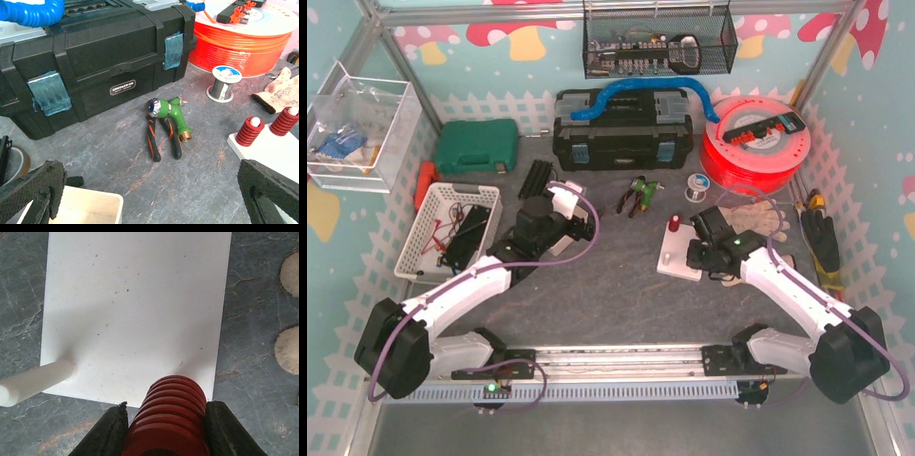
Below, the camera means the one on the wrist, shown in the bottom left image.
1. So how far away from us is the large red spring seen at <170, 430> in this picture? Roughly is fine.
Roughly 8 cm.
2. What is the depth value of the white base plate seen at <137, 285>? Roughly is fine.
Roughly 17 cm.
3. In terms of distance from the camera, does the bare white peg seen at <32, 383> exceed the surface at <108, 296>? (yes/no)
No.
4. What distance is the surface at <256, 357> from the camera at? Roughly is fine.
Roughly 17 cm.
